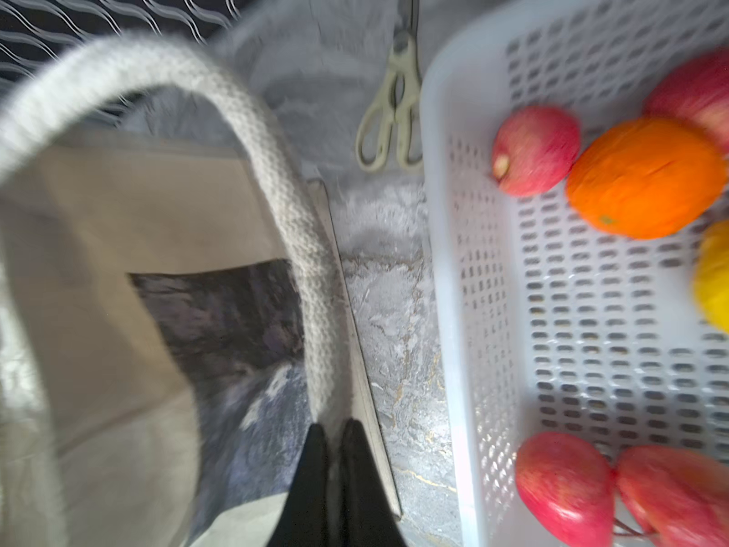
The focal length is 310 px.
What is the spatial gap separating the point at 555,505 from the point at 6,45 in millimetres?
832

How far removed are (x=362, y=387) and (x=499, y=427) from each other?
146 mm

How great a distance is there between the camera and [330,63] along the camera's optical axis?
345mm

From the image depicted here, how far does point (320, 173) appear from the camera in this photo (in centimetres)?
35.9

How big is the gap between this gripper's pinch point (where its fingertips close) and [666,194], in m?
0.213

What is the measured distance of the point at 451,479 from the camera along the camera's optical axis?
31.0cm

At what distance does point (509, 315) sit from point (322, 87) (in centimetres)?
30.3

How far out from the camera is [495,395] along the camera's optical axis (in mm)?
231

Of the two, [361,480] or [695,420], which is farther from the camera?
[695,420]

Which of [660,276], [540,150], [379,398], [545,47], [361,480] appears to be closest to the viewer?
[361,480]

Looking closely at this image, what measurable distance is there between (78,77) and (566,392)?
33.3cm

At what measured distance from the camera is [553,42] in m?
0.188

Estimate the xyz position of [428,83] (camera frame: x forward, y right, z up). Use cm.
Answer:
(19.5, 3.9, 11.3)

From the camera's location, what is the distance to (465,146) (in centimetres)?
22.3

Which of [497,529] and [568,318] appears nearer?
[497,529]

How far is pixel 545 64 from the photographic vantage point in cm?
20.2

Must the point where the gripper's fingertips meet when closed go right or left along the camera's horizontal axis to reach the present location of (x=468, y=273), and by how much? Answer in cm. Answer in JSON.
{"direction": "right", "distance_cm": 7.8}

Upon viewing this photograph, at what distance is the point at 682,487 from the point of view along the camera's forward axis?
0.193m

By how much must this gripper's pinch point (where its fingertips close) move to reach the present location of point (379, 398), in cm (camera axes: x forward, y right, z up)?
(24.6, 2.4, -8.0)

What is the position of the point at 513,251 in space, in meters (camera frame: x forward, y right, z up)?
(0.271, 0.123, 0.018)

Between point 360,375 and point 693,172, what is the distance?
0.288 metres

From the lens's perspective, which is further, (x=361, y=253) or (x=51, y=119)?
(x=361, y=253)

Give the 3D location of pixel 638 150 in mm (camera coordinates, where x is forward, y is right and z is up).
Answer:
(186, 152, 65)

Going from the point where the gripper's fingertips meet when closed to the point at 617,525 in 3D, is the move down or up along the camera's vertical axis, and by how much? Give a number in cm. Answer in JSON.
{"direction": "down", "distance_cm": 10.5}

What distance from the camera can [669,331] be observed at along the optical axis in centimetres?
23.3

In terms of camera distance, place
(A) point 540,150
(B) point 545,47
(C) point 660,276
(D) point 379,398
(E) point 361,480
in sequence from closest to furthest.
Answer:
(E) point 361,480, (B) point 545,47, (A) point 540,150, (C) point 660,276, (D) point 379,398

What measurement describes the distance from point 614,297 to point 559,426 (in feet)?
0.344
